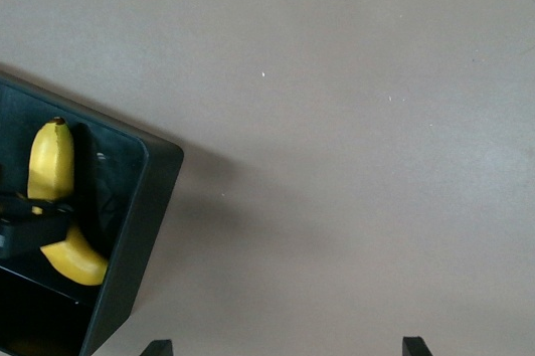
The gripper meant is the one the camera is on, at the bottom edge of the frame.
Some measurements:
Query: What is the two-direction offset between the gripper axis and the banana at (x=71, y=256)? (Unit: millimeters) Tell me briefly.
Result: You'd move 247 mm left and 26 mm down.
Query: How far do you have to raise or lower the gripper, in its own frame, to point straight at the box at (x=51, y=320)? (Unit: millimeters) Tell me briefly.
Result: It's 97 mm down in the gripper's frame.
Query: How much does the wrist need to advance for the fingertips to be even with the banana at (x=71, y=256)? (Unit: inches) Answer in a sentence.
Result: The axial distance from the jaws to the banana at (x=71, y=256) is 9.9 in.
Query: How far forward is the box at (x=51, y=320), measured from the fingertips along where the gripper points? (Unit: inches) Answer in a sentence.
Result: The forward offset of the box at (x=51, y=320) from the gripper's fingertips along the gripper's pointing direction is 9.9 in.
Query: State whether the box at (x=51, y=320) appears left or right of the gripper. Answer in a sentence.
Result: To line up with the box at (x=51, y=320), the gripper must shift left.
